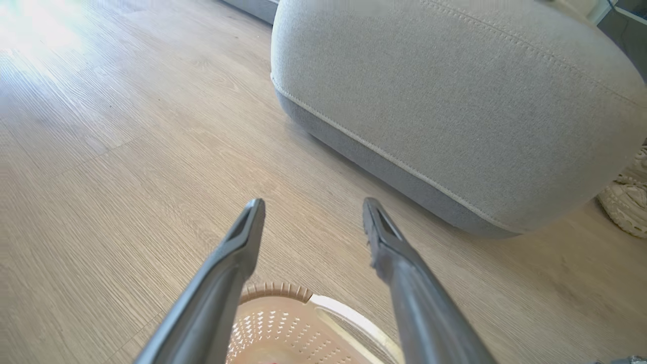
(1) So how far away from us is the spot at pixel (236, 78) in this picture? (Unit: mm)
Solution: It's about 690 millimetres away.
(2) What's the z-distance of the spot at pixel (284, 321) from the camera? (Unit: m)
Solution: Roughly 0.256 metres from the viewpoint.
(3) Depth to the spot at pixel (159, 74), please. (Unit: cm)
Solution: Approximately 63.1 centimetres.
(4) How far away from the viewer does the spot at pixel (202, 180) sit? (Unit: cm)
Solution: 45.7 centimetres or so.
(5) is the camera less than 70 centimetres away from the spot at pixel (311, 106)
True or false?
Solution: true
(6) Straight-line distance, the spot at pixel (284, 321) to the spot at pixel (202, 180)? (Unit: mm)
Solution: Estimated: 306 millimetres.
